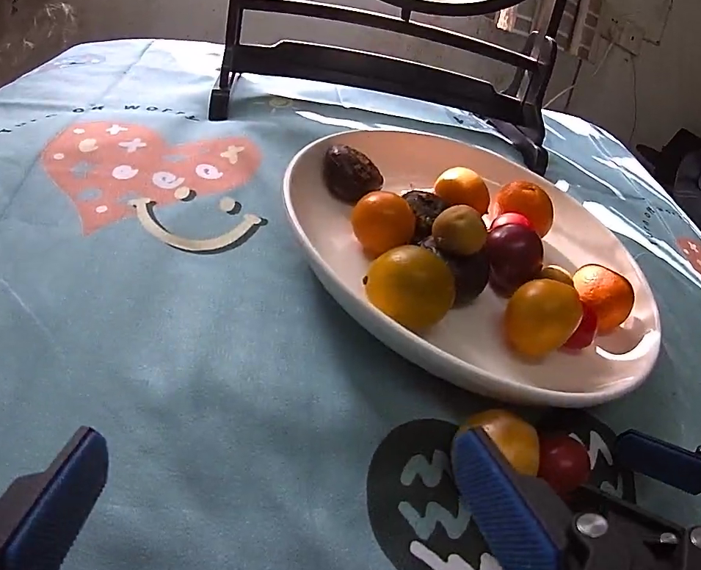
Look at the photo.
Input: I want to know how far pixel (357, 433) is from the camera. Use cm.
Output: 17.6
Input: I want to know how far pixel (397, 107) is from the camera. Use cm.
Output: 48.6
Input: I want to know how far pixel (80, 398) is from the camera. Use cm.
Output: 15.0
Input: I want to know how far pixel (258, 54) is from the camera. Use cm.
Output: 40.4
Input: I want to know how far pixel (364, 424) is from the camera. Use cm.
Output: 18.0
